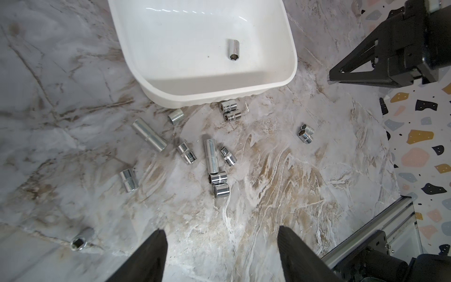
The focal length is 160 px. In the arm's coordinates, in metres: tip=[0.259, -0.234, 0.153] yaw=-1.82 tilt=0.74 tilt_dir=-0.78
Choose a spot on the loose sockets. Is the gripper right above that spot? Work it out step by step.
Loose sockets: pixel (211, 156)
Where the gripper would land: (180, 200)
Gap right in the picture ~ 0.040 m
Gap up in the picture ~ 0.058 m
Picture right, in the arm's axes = (cos(yaw), sin(yaw)) = (cos(-1.82), sin(-1.82)) = (-0.247, -0.969)
Picture up, in the arm's axes = (-sin(yaw), cos(yaw)) = (0.969, -0.247)
Move = gap right * picture right + gap up * picture up = 0.040 * (-0.247, -0.969) + 0.058 * (0.969, -0.247) = (0.046, -0.053) m
New position = tip + move = (0.259, -0.234) + (0.046, -0.053) = (0.305, -0.287) m
Length of the move = sqrt(0.046**2 + (-0.053)**2) = 0.070 m
Lined up (within 0.02 m)? 0.070 >= 0.02, so no
